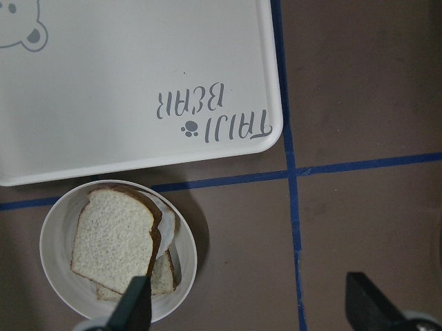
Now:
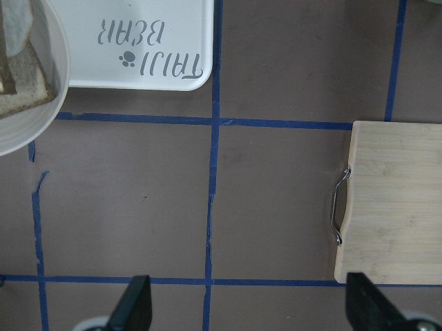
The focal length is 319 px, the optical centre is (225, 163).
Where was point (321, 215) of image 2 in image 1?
[429, 259]
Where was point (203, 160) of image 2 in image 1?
[283, 216]
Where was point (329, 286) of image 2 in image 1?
out of view
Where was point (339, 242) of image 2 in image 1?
out of view
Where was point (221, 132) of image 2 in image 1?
[299, 183]
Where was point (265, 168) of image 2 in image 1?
[355, 216]
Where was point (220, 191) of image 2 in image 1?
[307, 247]
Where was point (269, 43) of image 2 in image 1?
[342, 77]
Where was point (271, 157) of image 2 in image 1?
[361, 203]
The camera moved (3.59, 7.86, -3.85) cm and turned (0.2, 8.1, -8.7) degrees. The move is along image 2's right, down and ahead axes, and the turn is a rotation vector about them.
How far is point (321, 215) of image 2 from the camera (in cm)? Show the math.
Match in image 1: (429, 259)
Lens distortion: small
With the camera's turn undone = (429, 259) rotated by (-0.2, -8.1, 8.7) degrees = (355, 278)
Disparity in y = 278 - 215 = 63 px
Pixels from centre = 278 - 163 = 115 px
Depth = (focal length × move down - pixels from centre × move ahead) / disparity = (319 × 7.86 - 115 × (-3.85)) / 63 = (2507.34 - (-442.75)) / 63 = 2950.09 / 63 = 46.8 cm
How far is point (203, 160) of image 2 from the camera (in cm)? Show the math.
Match in image 1: (283, 216)
Lens distortion: small
With the camera's turn undone = (283, 216) rotated by (-0.2, -8.1, 8.7) degrees = (229, 221)
Disparity in y = 221 - 160 = 61 px
Pixels from centre = 221 - 163 = 58 px
Depth = (focal length × move down - pixels from centre × move ahead) / disparity = (319 × 7.86 - 58 × (-3.85)) / 61 = (2507.34 - (-223.3)) / 61 = 2730.64 / 61 = 44.8 cm
